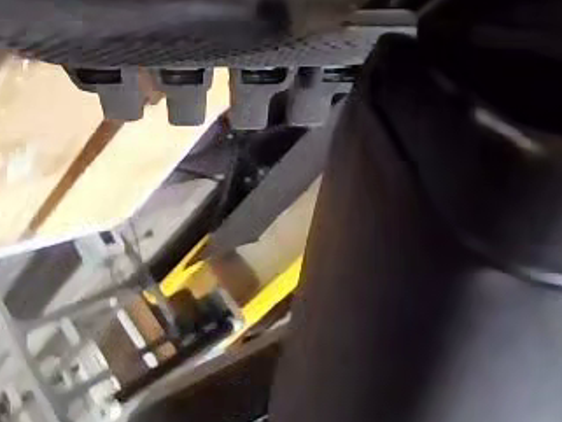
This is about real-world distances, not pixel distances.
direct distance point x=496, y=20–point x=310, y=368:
4.7 cm
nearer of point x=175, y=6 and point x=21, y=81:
point x=175, y=6
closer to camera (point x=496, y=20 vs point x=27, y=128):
point x=496, y=20
